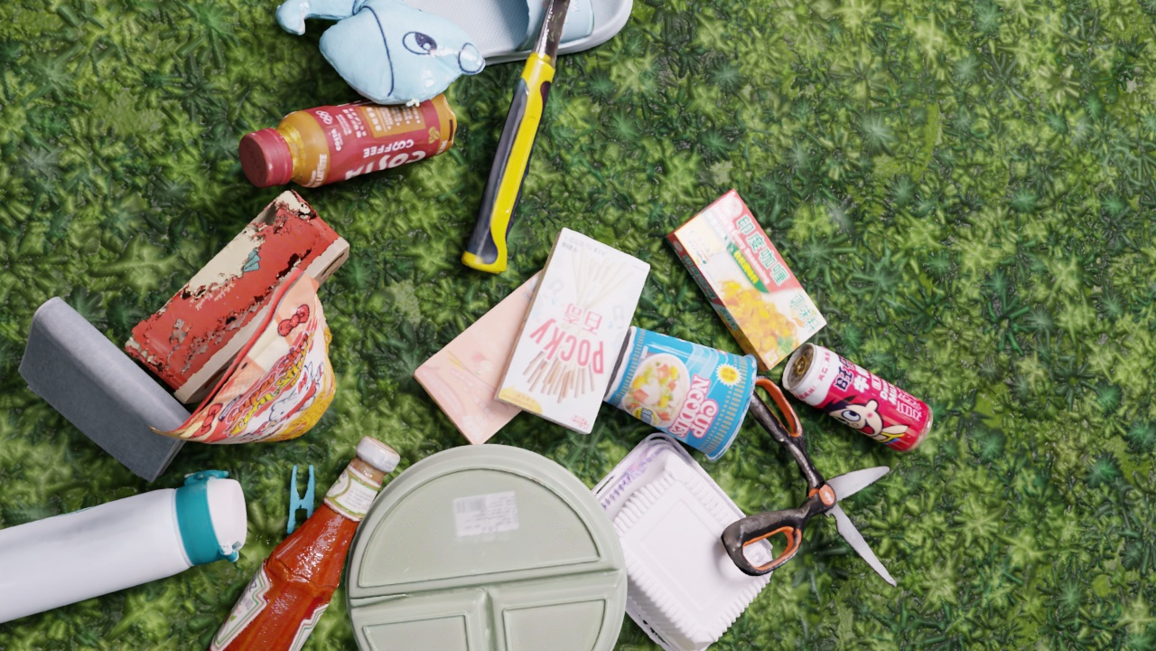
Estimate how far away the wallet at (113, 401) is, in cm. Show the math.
Opposite edges: (30, 330), (175, 454)
True span ≈ 14.1 cm
Span in pixels = √((175 − 30)² + (454 − 330)²) = 191 px
Focal length ≈ 830 px
Distance from the camera = focal length × true span / span in pixels = 830 × 14.1 / 191 = 61.3 cm
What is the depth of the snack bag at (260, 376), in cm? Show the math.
Opposite edges: (314, 278), (171, 437)
True span ≈ 15.0 cm
Span in pixels = √((314 − 171)² + (437 − 278)²) = 214 px
Distance from the camera = focal length × true span / span in pixels = 830 × 15.0 / 214 = 58.2 cm
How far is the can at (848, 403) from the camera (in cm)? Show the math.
Opposite edges: (787, 361), (927, 435)
True span ≈ 14.8 cm
Span in pixels = √((927 − 787)² + (435 − 361)²) = 158 px
Distance from the camera = focal length × true span / span in pixels = 830 × 14.8 / 158 = 77.7 cm
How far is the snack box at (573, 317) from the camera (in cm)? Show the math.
Opposite edges: (607, 244), (541, 416)
True span ≈ 15.6 cm
Span in pixels = √((607 − 541)² + (416 − 244)²) = 184 px
Distance from the camera = focal length × true span / span in pixels = 830 × 15.6 / 184 = 70.4 cm
